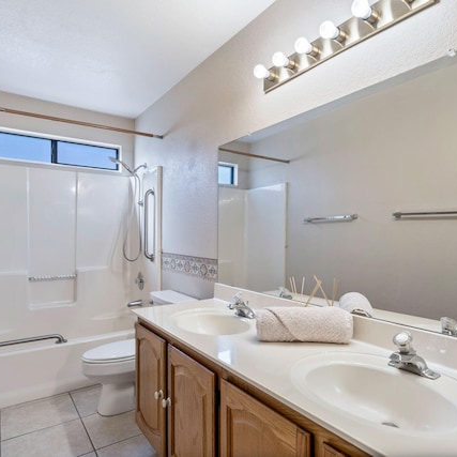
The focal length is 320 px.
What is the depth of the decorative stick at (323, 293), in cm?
148.4
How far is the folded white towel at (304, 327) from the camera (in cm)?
120.1
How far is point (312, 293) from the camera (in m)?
1.504
